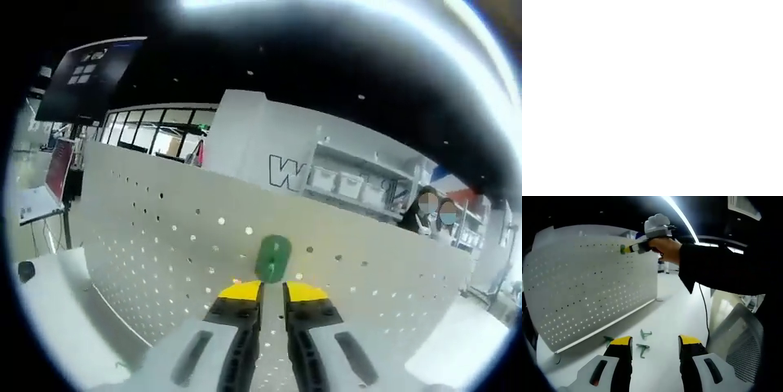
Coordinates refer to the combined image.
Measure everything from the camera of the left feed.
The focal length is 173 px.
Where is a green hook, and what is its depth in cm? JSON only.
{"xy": [272, 257], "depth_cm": 13.7}
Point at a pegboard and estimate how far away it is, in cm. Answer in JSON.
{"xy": [163, 253], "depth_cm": 15.8}
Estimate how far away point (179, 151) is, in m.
3.383
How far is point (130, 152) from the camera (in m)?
0.164
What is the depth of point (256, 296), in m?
0.081
